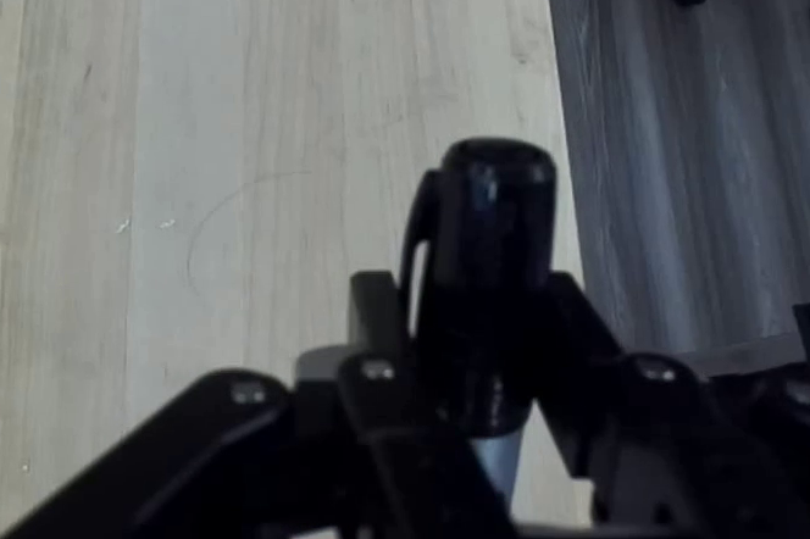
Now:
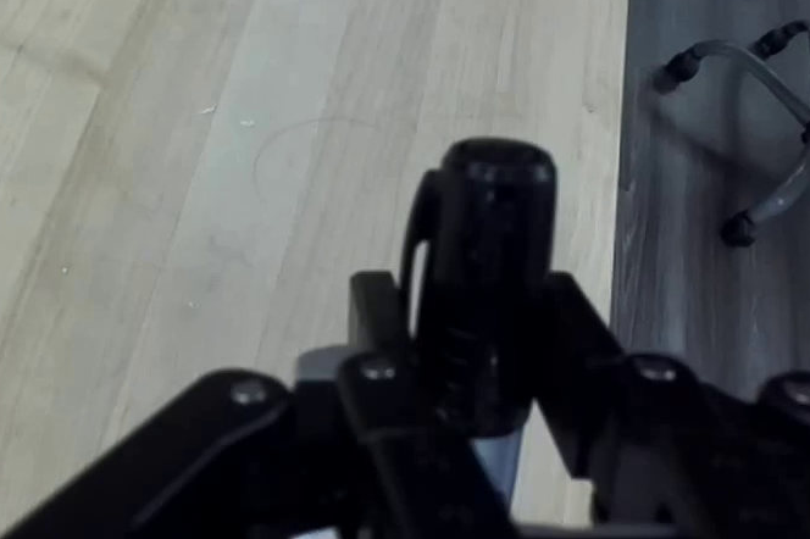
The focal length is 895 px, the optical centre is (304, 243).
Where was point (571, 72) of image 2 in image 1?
[493, 23]
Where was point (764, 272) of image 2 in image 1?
[722, 22]
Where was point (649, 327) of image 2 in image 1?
[620, 115]
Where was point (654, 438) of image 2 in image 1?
on the gripper
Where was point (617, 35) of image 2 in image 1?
out of view
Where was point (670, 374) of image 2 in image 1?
on the gripper
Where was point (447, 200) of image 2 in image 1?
on the gripper
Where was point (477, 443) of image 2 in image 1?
on the gripper
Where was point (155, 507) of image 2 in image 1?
on the gripper
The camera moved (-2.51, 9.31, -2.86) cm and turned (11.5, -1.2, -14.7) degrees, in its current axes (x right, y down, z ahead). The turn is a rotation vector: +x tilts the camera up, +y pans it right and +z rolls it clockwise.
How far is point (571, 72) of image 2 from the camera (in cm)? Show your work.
Match in image 1: (493, 23)
Lens distortion: small
With the camera's turn undone = (493, 23) rotated by (-11.5, 1.2, 14.7) degrees = (534, 260)
Shift in y = 260 − 72 = 188 px
Pixels from centre = 260 − 243 = 17 px
Depth = (focal length × move down − pixels from centre × move ahead) ÷ shift = (895 × 9.31 − 17 × (-2.86)) ÷ 188 = (8332.45 − (-48.62)) ÷ 188 = 8381.07 ÷ 188 = 44.6 cm
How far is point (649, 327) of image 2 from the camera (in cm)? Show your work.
Match in image 1: (620, 115)
Lens distortion: small
With the camera's turn undone = (620, 115) rotated by (-11.5, 1.2, 14.7) degrees = (641, 381)
Shift in y = 381 − 327 = 54 px
Pixels from centre = 381 − 243 = 138 px
Depth = (focal length × move down − pixels from centre × move ahead) ÷ shift = (895 × 9.31 − 138 × (-2.86)) ÷ 54 = (8332.45 − (-394.68)) ÷ 54 = 8727.13 ÷ 54 = 161.6 cm
